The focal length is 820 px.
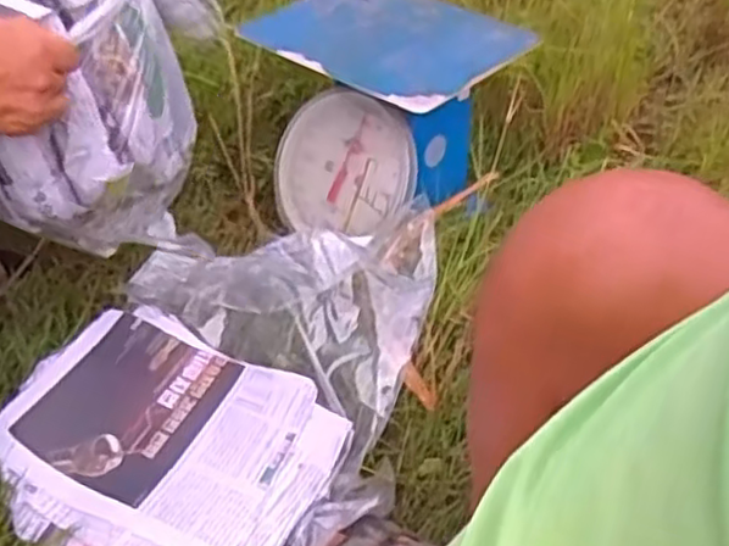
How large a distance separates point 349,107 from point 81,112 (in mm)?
416

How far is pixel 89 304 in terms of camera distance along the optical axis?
982mm

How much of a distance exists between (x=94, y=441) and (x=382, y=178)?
0.449 metres

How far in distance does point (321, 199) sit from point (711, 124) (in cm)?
56.0

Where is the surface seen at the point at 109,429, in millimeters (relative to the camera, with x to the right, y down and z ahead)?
(-259, 160, 849)

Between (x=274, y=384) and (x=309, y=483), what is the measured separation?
119 millimetres

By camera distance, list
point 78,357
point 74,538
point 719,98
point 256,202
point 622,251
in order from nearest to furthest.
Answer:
point 622,251 < point 74,538 < point 78,357 < point 256,202 < point 719,98

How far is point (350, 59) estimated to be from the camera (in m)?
0.964

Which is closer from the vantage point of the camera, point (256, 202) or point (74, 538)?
point (74, 538)

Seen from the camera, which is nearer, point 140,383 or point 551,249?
point 551,249

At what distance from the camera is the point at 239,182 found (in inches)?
46.18

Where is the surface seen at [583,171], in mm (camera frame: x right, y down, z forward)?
(298, -138, 1115)

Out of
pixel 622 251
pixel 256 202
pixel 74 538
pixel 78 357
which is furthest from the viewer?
pixel 256 202

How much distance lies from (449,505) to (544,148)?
57.6cm

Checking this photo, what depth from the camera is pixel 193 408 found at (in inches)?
34.33

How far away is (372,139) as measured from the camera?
41.18 inches

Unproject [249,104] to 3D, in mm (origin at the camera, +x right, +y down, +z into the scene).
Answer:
(-166, -245, 1239)

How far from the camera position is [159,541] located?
760 millimetres

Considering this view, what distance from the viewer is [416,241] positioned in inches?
36.22

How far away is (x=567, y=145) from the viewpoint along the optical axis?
116.7 centimetres

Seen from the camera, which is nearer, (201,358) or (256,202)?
(201,358)

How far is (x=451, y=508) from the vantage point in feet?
2.605

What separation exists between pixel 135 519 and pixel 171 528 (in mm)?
35
